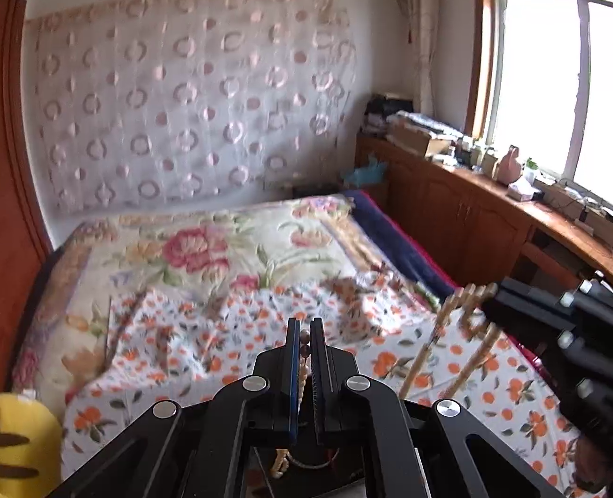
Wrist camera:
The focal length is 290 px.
**Point to the wooden counter, then give the depth in m.**
(494,217), 1.2 m

**Is it the case that the orange-print cloth at (193,349) lies farther from the camera than the surface at (174,217)?**
nope

